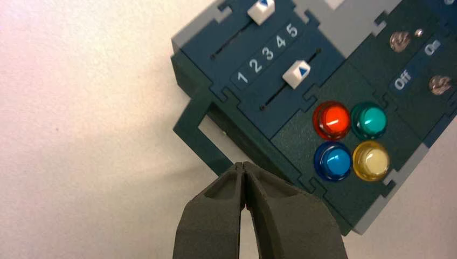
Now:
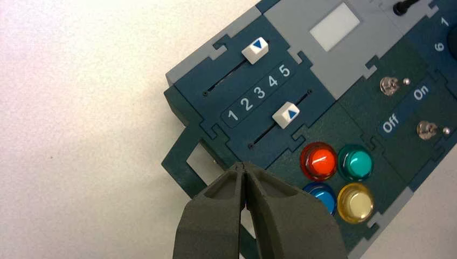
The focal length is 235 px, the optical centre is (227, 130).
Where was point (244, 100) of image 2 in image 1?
[253, 62]
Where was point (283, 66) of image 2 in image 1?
[291, 26]
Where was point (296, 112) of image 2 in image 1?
[307, 70]
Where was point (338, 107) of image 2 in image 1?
[348, 66]
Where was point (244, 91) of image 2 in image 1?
[253, 53]
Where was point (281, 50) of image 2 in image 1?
[287, 9]
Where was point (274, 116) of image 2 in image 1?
[284, 76]
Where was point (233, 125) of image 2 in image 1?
[243, 88]
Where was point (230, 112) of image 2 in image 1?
[240, 74]
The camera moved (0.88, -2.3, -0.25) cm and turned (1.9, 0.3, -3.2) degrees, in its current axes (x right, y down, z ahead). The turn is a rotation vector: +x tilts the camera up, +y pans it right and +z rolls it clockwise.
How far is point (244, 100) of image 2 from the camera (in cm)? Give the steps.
Match in image 1: (253, 62)
Lens distortion: small
Without the rotation = (253, 62) rotated by (-1.9, -0.3, 3.2) degrees = (255, 72)
Shift in y = 72 − 100 = -28 px
Pixels from centre = 72 − 130 = -58 px
Depth = (focal length × move down − pixels from centre × move ahead) / shift = (235 × (-2.3) − (-58) × (-0.25)) / (-28) = (-540.5 − 14.5) / (-28) = -555 / (-28) = 19.8 cm
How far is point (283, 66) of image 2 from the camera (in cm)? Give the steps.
Match in image 1: (291, 26)
Lens distortion: small
Without the rotation = (291, 26) rotated by (-1.9, -0.3, 3.2) degrees = (294, 39)
Shift in y = 39 − 66 = -27 px
Pixels from centre = 39 − 130 = -91 px
Depth = (focal length × move down − pixels from centre × move ahead) / shift = (235 × (-2.3) − (-91) × (-0.25)) / (-27) = (-540.5 − 22.75) / (-27) = -563.25 / (-27) = 20.9 cm
